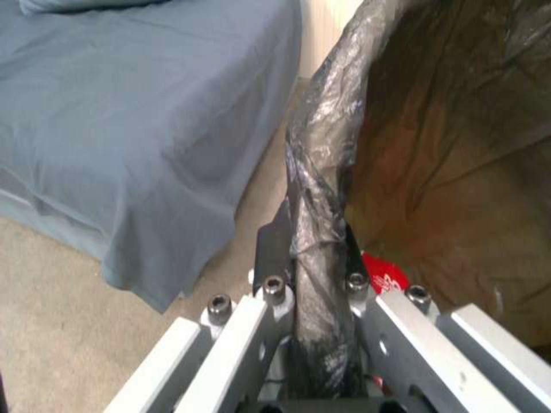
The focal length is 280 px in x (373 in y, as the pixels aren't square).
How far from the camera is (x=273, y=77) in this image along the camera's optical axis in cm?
70.3

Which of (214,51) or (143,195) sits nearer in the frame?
(143,195)

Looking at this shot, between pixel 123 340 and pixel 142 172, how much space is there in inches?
13.72

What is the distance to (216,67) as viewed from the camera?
539 millimetres

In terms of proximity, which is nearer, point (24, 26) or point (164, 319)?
point (164, 319)

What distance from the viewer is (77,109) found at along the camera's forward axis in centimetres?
48.2

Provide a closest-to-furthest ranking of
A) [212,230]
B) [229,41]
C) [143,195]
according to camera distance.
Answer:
[143,195] < [212,230] < [229,41]

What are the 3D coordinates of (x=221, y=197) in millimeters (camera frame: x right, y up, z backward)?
(-98, 17, -532)

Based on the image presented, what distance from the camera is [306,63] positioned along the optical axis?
1.093m

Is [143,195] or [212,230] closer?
[143,195]

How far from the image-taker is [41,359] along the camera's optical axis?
0.581m

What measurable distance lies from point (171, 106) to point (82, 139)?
0.139 metres

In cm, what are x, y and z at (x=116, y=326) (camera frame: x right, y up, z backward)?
(-34.8, -19.6, -61.6)

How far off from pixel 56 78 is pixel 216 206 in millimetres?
398

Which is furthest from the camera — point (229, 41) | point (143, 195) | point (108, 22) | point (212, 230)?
point (108, 22)

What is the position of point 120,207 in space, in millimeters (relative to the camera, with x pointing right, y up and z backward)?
(-211, 2, -386)

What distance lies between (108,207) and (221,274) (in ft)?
1.014

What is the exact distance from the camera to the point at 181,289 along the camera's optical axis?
49.8cm

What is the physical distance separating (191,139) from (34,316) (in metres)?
0.529

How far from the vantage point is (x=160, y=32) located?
0.667m

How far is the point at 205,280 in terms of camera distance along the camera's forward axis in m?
0.663

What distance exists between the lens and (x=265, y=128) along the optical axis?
2.287 feet

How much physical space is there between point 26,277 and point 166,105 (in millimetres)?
566
